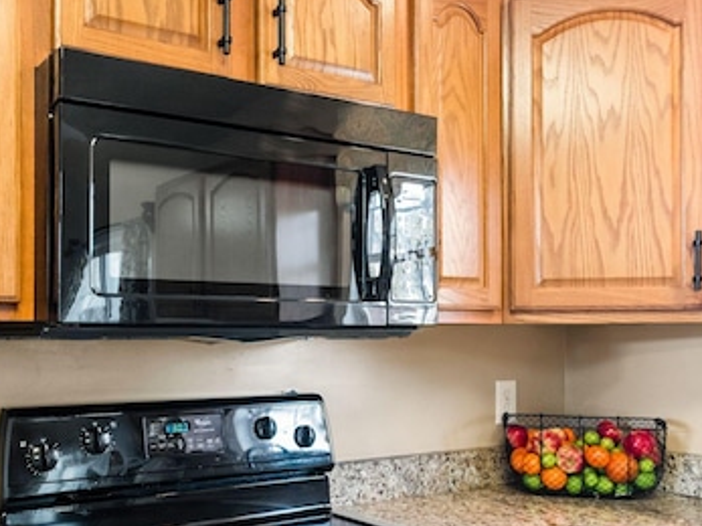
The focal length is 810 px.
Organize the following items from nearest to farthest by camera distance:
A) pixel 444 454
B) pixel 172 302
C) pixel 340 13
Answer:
1. pixel 172 302
2. pixel 340 13
3. pixel 444 454

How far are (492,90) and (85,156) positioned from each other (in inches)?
40.6

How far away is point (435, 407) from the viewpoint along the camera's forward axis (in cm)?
216

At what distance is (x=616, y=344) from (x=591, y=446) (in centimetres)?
35

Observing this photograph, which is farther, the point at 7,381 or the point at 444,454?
the point at 444,454

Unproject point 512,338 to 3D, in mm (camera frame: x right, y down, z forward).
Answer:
(448, 217, 2354)

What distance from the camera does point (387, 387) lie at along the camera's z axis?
6.79 ft

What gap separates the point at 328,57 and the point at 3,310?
81 cm

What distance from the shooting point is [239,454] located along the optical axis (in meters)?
1.70

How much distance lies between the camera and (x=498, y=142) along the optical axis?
1.94 meters

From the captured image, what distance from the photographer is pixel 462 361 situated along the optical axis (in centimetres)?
224

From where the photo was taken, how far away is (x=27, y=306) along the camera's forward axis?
1.27 metres

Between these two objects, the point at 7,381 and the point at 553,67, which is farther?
the point at 553,67

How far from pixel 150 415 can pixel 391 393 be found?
693mm

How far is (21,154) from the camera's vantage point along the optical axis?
1.28 meters

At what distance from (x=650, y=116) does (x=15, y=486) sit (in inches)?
60.3

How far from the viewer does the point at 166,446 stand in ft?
5.26

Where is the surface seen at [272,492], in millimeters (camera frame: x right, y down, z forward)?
(-173, 502, 1741)

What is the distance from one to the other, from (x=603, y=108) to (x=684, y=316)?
49 cm

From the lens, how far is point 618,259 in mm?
1881

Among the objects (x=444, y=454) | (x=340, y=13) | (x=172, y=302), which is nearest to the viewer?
(x=172, y=302)

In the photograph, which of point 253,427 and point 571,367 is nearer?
point 253,427

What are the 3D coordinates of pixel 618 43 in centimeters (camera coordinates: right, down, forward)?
(58, -48, 193)
